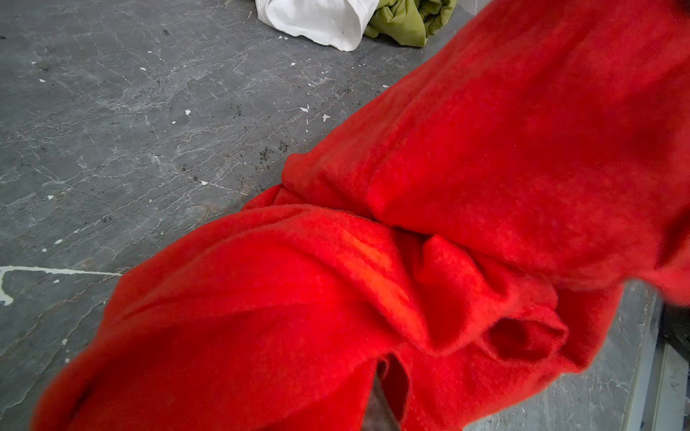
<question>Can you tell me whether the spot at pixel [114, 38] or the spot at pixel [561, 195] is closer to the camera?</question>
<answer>spot at pixel [561, 195]</answer>
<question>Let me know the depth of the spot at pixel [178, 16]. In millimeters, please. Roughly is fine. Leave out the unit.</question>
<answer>302</answer>
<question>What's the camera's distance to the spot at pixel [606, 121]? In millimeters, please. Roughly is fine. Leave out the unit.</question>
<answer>60</answer>
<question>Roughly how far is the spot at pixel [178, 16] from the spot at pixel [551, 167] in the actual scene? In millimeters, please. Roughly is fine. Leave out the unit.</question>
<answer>412</answer>
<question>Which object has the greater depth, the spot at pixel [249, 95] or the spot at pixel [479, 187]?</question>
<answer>spot at pixel [249, 95]</answer>
